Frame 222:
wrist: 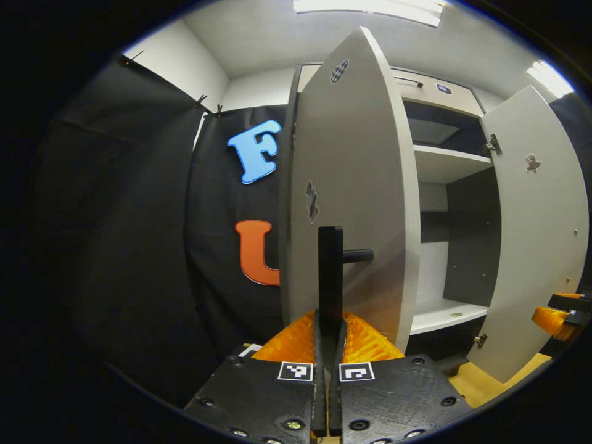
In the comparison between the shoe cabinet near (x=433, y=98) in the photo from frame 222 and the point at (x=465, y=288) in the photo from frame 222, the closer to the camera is the shoe cabinet near (x=433, y=98) in the photo from frame 222.
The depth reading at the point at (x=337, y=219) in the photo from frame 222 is 193 mm.
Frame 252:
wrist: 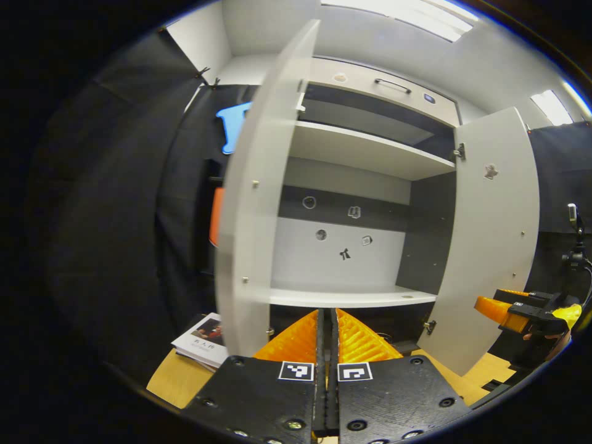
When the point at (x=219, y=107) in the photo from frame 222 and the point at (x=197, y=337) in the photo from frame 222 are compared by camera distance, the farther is the point at (x=219, y=107) in the photo from frame 222.
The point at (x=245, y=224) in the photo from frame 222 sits 908 mm from the camera.
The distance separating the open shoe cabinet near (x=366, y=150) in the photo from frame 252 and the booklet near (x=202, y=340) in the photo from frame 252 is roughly 842 mm.
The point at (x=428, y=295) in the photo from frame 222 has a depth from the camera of 529 mm.
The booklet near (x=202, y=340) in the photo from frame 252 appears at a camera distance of 495 mm.
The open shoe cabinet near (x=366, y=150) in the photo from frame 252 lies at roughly 482 mm from the camera.
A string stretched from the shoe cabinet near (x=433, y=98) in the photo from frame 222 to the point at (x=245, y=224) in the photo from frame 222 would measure 896 mm.
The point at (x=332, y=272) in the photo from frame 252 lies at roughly 702 mm from the camera.
